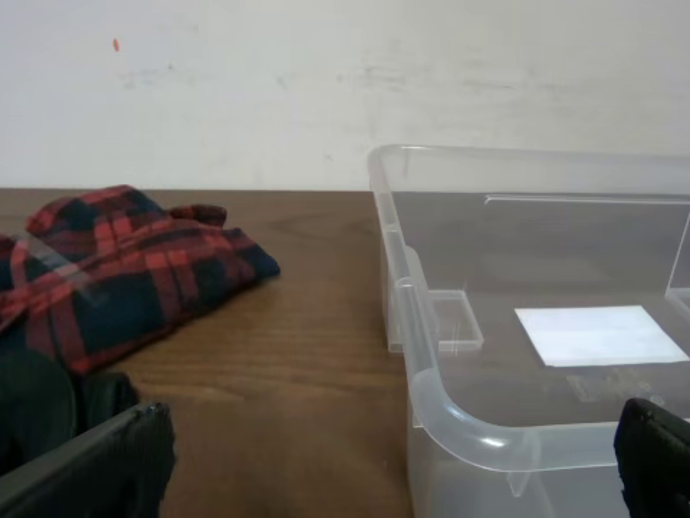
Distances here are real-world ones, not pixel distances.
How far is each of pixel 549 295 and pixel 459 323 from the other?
10.3 centimetres

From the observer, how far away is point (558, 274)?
1.351 feet

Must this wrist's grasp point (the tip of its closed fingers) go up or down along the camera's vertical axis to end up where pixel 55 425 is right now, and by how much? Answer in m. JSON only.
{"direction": "down", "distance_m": 0.052}

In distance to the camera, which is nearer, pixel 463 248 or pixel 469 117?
pixel 463 248

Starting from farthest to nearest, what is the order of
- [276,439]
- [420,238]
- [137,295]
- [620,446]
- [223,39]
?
[223,39]
[420,238]
[137,295]
[276,439]
[620,446]

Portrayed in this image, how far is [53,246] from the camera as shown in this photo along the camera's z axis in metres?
0.388

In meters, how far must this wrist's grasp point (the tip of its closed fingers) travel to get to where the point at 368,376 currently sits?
0.254

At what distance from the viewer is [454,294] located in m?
0.417

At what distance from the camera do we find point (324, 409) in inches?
12.49

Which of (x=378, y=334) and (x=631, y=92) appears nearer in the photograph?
(x=378, y=334)

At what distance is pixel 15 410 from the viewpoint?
0.839ft

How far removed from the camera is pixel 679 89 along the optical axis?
55.5 centimetres

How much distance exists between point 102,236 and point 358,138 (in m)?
0.312

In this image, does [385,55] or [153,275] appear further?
[385,55]

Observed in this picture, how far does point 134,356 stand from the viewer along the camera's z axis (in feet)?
1.178

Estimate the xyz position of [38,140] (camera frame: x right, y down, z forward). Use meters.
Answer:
(-0.358, -0.139, 0.577)

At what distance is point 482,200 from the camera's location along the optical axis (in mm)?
371

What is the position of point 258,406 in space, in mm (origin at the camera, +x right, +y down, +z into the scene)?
(-58, 99, 320)

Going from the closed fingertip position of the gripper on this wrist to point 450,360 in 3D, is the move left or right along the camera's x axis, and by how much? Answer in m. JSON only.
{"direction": "right", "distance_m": 0.074}

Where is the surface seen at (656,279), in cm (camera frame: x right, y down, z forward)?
(29.5, 2.0, 41.6)

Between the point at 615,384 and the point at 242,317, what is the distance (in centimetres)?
29.9

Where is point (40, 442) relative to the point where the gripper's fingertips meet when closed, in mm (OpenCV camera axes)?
(-159, 58, 151)

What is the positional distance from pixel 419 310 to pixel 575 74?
50.0cm

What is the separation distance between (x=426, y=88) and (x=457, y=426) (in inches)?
19.12

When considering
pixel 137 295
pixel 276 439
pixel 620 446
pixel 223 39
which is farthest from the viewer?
pixel 223 39

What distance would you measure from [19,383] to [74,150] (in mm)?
402

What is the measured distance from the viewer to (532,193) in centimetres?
37.1
